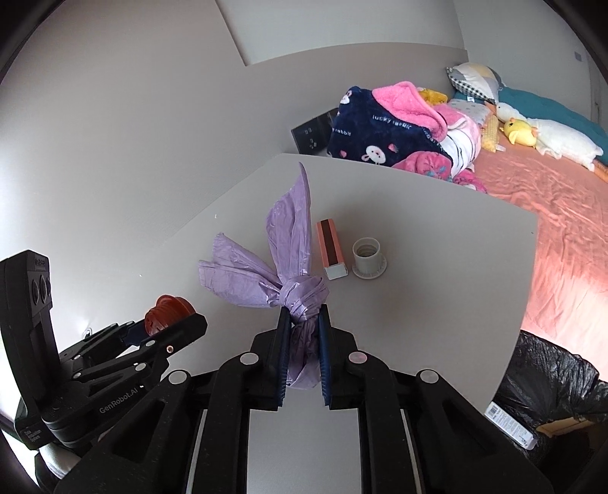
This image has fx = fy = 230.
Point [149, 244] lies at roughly 36.7 cm from the camera.
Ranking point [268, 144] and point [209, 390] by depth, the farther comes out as point [268, 144].
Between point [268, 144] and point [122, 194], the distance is 31.5 cm.
